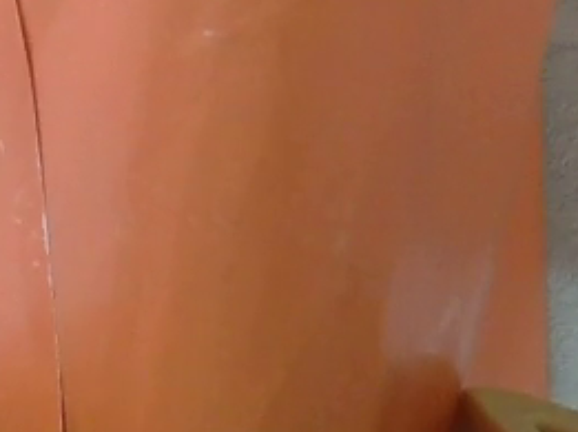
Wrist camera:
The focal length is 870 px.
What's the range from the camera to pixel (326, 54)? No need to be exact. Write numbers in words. Seven centimetres.
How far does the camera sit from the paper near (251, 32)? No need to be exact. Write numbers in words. Seven centimetres.
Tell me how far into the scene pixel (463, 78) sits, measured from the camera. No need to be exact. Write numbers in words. Nine centimetres.
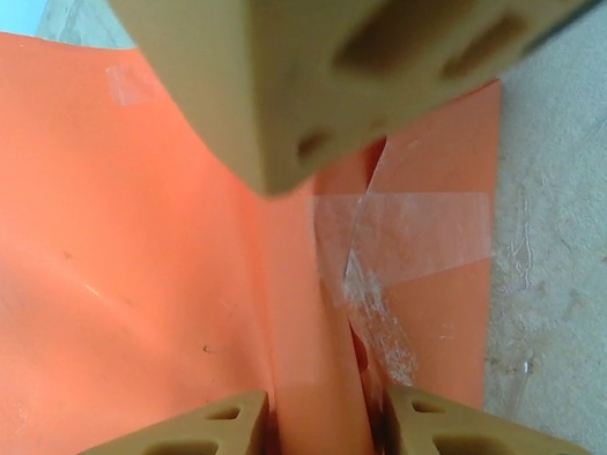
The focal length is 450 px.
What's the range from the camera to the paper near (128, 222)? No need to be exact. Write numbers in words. Twelve centimetres.
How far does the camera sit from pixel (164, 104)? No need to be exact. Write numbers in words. Thirteen centimetres.
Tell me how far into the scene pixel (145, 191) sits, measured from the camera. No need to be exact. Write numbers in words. Twelve centimetres.
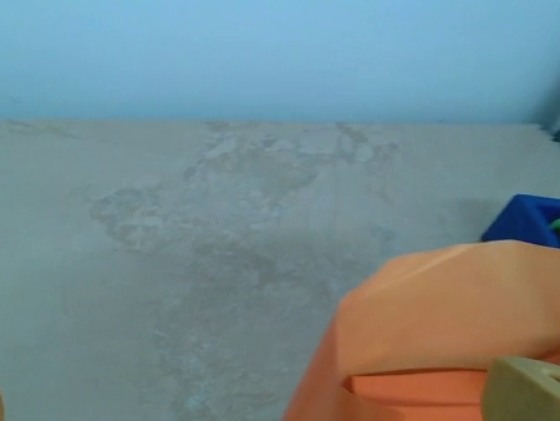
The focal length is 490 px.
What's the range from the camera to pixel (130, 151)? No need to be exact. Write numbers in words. Fifty centimetres.
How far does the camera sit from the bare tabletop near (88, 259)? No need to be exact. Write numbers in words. Thirty-nine centimetres.
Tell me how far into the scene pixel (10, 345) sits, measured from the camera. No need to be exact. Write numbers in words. Thirty-two centimetres.
